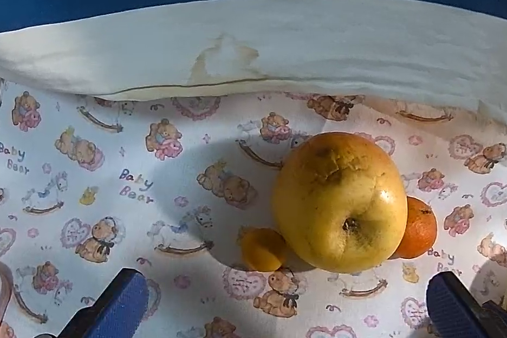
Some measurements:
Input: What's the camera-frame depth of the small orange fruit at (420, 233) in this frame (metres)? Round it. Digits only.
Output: 0.23
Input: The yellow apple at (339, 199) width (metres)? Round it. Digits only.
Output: 0.08
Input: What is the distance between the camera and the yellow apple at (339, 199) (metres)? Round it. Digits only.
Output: 0.18
